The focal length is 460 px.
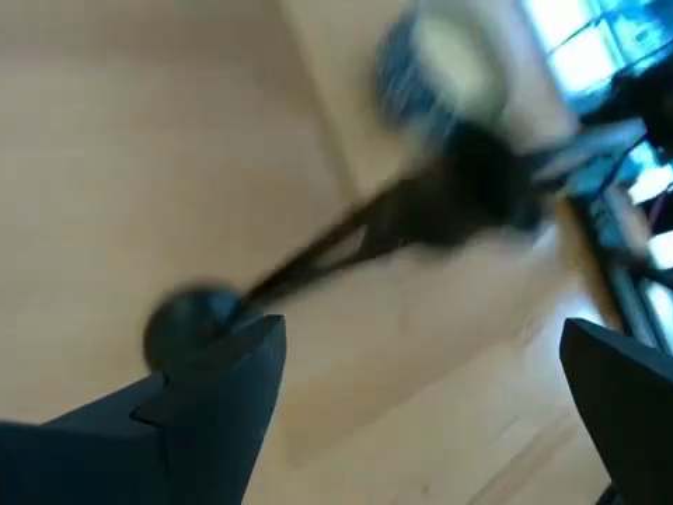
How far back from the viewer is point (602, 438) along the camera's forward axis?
0.276ft

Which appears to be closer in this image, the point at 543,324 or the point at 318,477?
the point at 318,477

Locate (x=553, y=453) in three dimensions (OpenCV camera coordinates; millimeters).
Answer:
(205, 191, 408)

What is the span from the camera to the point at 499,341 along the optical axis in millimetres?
412

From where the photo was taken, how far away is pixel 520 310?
43.9 centimetres

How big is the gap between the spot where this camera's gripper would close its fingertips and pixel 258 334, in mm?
39

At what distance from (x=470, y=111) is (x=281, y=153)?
19.3 cm

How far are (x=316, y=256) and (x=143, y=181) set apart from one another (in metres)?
0.134

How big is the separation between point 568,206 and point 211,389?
22.15 inches

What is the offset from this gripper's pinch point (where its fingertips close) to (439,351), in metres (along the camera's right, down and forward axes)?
(0.066, 0.063, 0.265)

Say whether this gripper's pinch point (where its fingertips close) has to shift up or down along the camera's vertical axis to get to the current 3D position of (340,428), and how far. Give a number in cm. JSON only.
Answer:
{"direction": "down", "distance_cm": 10.1}

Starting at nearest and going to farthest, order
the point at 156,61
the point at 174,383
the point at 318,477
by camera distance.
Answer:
the point at 174,383 → the point at 318,477 → the point at 156,61

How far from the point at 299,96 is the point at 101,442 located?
35.7cm

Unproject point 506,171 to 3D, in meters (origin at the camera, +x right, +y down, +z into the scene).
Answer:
(0.071, -0.033, 0.182)

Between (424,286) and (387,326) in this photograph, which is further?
(424,286)

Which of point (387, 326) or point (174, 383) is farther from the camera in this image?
point (387, 326)

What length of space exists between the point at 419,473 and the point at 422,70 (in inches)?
11.18

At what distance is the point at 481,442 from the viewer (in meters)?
0.369

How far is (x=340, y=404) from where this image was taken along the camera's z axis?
0.316 meters

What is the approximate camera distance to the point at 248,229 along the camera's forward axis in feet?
1.048

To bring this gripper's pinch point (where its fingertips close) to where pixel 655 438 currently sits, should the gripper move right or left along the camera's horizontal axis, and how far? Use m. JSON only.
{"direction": "right", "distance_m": 0.032}

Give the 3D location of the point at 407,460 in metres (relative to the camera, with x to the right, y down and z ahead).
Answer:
(0.053, 0.154, 0.329)

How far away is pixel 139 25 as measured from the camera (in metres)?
0.321

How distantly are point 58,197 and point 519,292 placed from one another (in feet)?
1.286

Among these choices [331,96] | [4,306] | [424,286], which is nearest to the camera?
[331,96]

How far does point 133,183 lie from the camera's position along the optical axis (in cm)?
29.0

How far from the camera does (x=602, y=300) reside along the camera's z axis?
0.522 m
